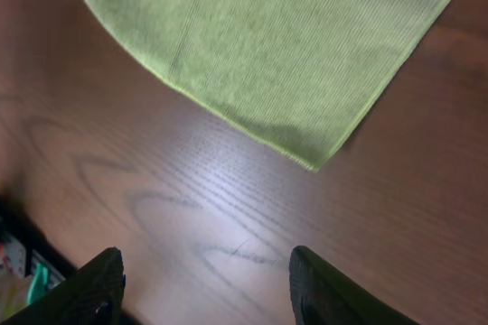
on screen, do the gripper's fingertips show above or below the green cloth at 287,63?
below
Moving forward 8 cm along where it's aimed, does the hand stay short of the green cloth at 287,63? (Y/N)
Y
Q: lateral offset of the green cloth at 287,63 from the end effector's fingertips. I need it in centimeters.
right 6.3
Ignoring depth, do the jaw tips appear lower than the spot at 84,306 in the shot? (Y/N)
N
